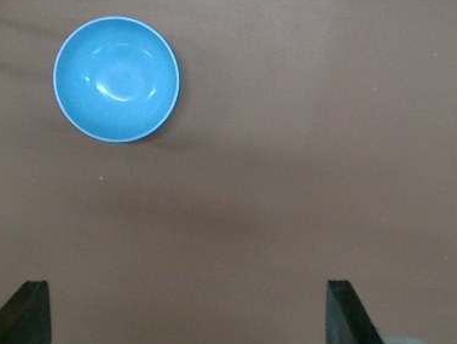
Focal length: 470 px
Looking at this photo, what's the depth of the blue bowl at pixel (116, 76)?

Approximately 0.540 meters.

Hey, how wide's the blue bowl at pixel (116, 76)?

Approximately 0.135 meters.

